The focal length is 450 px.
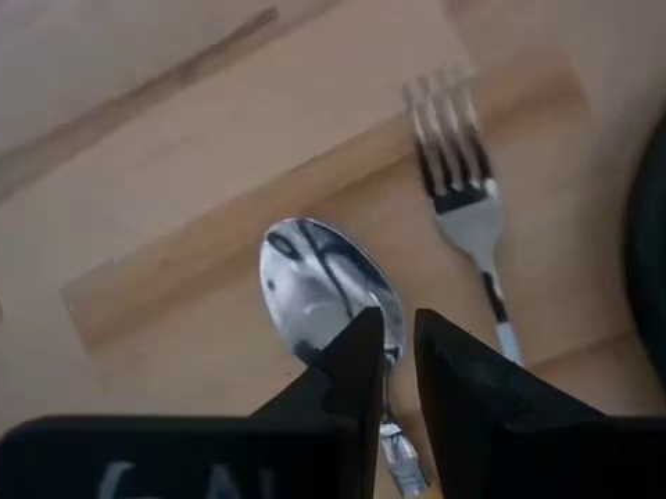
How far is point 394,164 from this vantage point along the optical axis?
149 millimetres

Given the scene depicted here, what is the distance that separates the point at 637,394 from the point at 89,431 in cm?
15.6

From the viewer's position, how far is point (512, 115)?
0.139m

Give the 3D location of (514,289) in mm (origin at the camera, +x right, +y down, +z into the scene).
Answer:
(59, 13, 142)

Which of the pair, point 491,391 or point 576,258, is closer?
point 491,391

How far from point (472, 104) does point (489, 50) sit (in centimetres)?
1.8

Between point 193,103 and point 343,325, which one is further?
point 193,103

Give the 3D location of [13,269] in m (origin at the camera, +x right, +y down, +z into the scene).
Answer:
(-0.128, 0.008, 0.187)

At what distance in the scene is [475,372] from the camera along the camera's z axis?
70 millimetres

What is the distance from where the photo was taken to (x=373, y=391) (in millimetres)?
69

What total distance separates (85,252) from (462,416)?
0.528 feet

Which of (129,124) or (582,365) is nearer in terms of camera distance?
(582,365)

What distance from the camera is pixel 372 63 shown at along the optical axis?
0.149 meters

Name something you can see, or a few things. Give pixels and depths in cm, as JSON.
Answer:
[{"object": "spoon", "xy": [325, 294], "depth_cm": 13.7}]

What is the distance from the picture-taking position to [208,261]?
16.7 centimetres

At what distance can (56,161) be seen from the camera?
7.05 inches

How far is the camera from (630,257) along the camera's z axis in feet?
0.374
